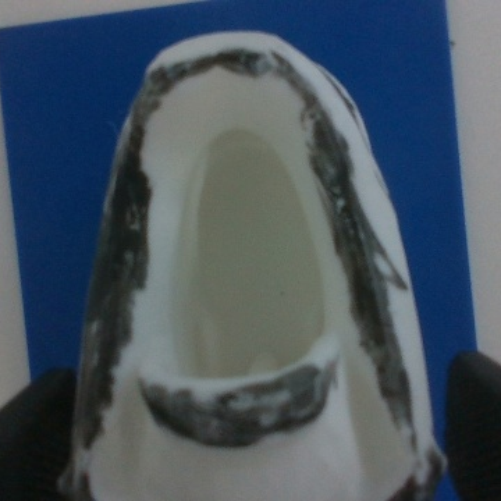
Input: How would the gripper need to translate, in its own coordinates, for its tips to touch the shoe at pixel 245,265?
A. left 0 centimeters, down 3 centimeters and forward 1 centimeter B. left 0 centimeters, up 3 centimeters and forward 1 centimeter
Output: B.
